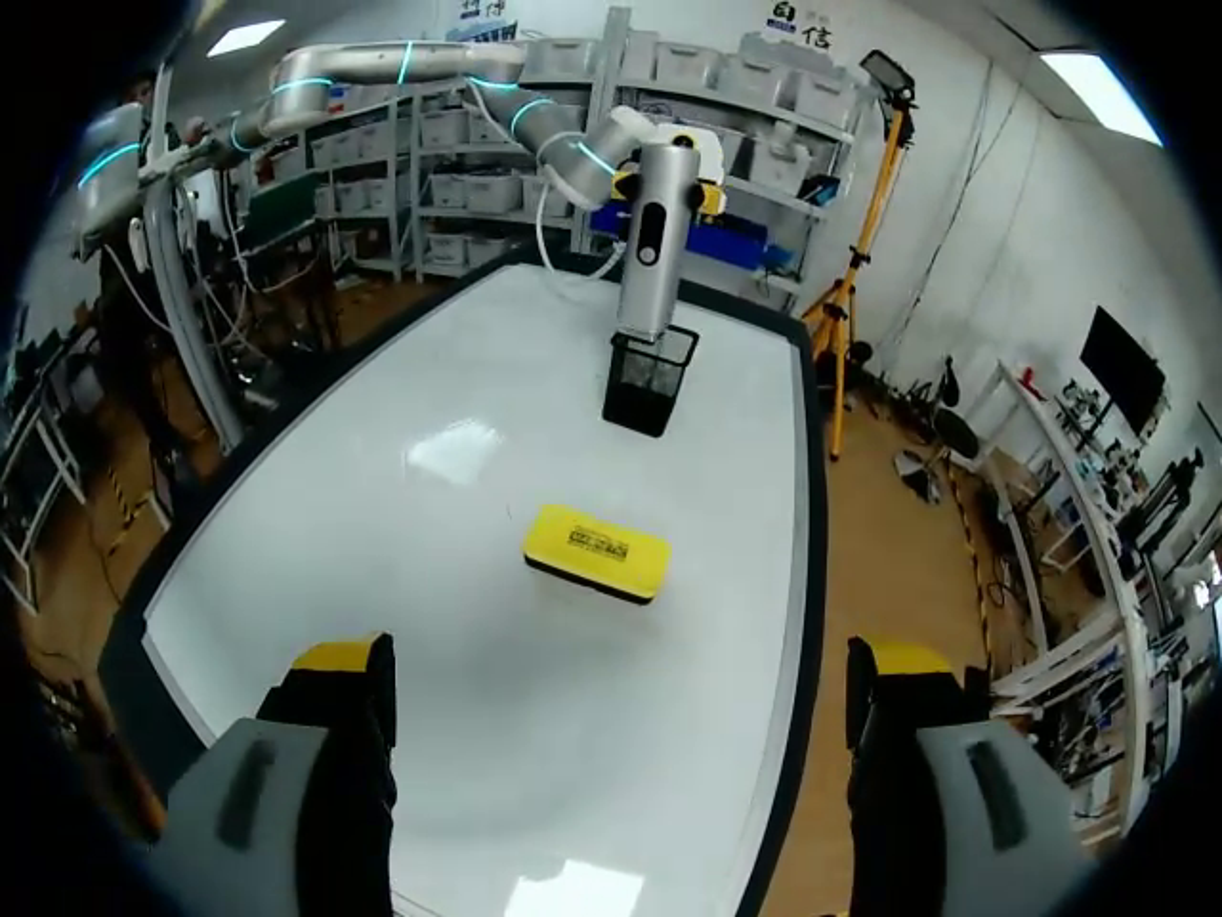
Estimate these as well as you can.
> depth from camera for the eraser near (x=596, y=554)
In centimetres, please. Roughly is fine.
30 centimetres
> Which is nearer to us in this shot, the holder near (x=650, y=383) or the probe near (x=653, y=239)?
The probe
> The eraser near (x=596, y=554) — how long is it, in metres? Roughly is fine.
0.11 metres
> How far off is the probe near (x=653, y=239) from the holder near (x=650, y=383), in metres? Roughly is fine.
0.14 metres
